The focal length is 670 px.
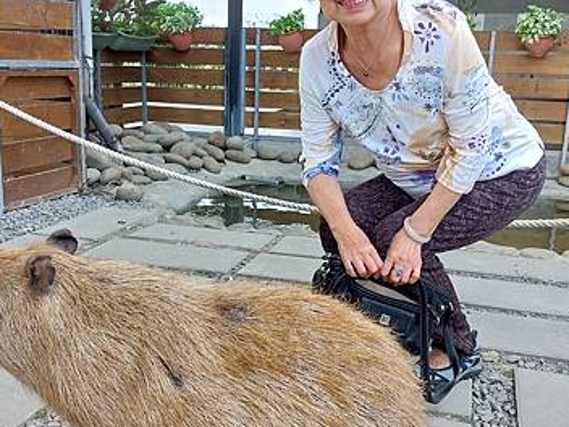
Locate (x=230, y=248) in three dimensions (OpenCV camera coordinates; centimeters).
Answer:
(-32, 21, 400)

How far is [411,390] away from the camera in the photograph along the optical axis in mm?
1542

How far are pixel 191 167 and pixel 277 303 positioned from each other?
18.4ft

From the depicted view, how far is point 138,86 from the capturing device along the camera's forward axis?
8.42 metres

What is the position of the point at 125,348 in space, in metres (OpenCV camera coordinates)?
(-0.35, 0.29, 1.45)

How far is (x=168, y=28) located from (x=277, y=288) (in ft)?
23.1

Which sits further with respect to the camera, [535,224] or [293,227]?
[293,227]

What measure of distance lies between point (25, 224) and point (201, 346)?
11.5 feet

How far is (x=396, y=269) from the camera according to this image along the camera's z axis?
2109mm

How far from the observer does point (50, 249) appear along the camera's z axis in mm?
1630

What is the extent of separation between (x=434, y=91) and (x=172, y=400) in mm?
1203

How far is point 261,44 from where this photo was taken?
8.10m

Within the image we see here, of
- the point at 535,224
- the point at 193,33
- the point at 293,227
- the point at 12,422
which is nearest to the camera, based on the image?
the point at 12,422

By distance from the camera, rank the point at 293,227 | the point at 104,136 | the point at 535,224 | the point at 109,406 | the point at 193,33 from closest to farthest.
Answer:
the point at 109,406 → the point at 535,224 → the point at 293,227 → the point at 104,136 → the point at 193,33

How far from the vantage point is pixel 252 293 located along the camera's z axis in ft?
5.36

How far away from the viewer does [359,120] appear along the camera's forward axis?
2210 mm

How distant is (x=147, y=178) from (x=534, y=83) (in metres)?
4.18

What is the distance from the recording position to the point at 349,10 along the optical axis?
1903mm

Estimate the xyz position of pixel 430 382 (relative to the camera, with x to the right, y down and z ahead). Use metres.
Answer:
(0.50, 0.58, 2.32)

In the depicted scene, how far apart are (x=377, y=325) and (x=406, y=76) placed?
79 cm

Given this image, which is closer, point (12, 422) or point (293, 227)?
point (12, 422)

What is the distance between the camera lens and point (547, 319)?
10.3 ft

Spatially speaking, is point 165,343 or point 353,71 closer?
point 165,343
